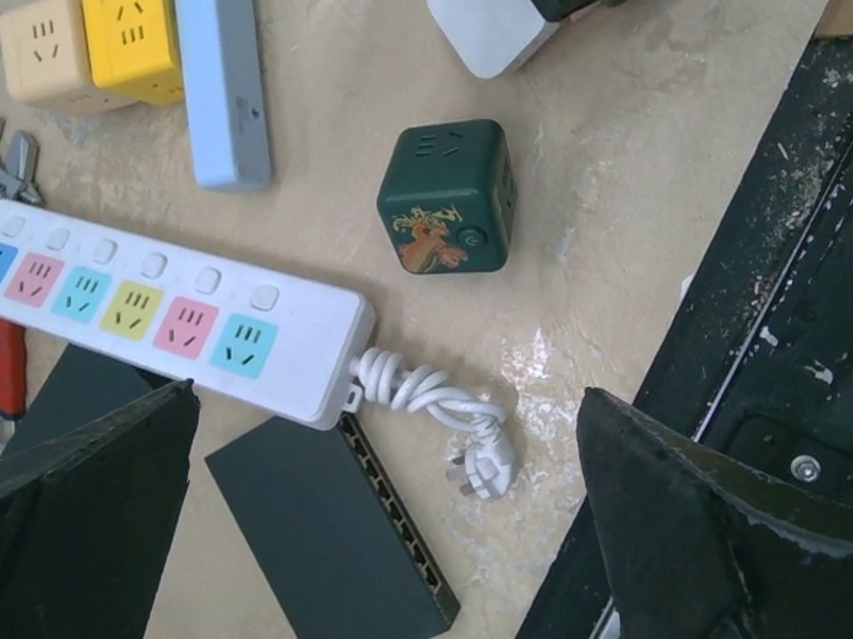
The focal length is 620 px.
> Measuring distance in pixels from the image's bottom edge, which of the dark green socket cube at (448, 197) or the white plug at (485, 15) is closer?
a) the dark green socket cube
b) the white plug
a)
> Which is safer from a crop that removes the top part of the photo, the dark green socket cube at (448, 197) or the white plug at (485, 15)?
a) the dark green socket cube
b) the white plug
a)
